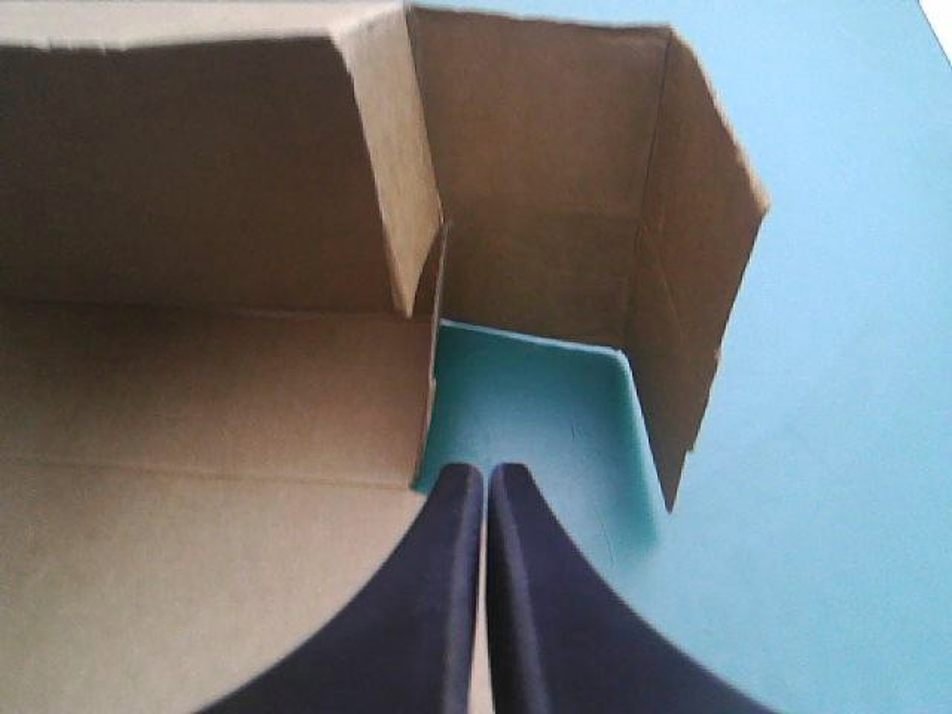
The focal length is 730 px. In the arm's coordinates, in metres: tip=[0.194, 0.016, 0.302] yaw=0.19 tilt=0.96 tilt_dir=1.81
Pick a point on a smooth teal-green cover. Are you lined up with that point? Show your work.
Smooth teal-green cover: at (798, 565)
Spot straight below the gripper: (502, 708)
Error right in the image ≈ 0.136 m
Error up in the image ≈ 0.060 m
Image right, in the arm's axes = (cos(yaw), sin(yaw)) = (cos(0.19), sin(0.19)) = (0.982, 0.189)
Image up, in the arm's axes = (-sin(yaw), cos(yaw)) = (-0.189, 0.982)
Move = error right × image right + error up × image up = 0.136 × (0.982, 0.189) + 0.060 × (-0.189, 0.982) = (0.122, 0.085) m
Target = tip + move = (0.194, 0.016) + (0.122, 0.085) = (0.316, 0.101) m
Length of the move = √(0.122² + 0.085²) = 0.149 m
Lined up (within 0.02 m)? 0.149 ≥ 0.02, so no
